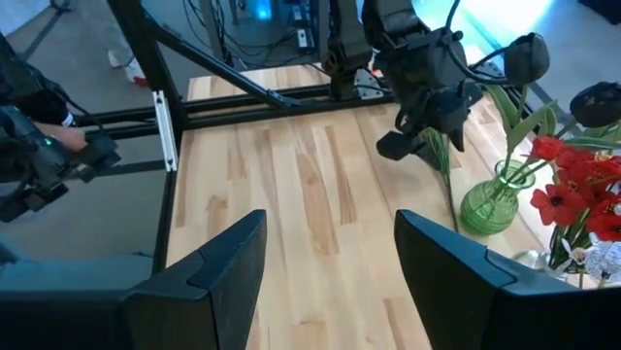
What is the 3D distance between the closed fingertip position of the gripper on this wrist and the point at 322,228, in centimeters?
42.3

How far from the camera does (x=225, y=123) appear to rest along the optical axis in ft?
2.25

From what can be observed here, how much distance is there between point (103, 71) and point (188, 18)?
37.30 inches

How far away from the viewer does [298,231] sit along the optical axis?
522mm

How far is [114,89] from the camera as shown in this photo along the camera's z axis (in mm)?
2126

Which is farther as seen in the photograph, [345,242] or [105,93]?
[105,93]

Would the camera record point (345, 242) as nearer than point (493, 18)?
Yes

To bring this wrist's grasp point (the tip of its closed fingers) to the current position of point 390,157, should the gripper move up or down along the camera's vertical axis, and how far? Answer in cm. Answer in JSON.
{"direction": "up", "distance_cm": 4.3}

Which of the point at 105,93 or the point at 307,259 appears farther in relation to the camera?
the point at 105,93

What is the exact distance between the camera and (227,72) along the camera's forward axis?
0.59 m

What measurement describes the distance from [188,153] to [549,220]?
589mm

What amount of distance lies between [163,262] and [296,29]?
1831mm

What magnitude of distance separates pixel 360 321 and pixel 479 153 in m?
0.40

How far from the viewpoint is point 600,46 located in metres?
2.26

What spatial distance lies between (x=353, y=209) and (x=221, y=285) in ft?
1.62

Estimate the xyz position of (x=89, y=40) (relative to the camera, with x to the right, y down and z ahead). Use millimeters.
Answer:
(-1783, -1067, 2544)

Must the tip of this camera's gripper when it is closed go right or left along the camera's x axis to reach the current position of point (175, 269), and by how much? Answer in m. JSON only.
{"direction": "left", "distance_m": 0.038}

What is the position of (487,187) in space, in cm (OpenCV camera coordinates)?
(27.0, 2.3, 47.4)

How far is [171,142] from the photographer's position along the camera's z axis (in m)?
0.61

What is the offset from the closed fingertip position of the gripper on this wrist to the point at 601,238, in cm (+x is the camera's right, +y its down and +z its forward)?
(20.4, 3.1, 12.0)

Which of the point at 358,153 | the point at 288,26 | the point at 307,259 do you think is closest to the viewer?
the point at 307,259

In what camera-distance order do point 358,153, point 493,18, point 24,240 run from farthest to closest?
point 493,18, point 24,240, point 358,153

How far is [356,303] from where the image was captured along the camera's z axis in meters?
0.45

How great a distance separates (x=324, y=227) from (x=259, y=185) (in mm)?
147

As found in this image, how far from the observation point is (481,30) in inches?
96.82

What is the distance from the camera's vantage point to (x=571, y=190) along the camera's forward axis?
25.9cm

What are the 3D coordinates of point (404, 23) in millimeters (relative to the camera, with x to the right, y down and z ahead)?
(137, -212, 451)
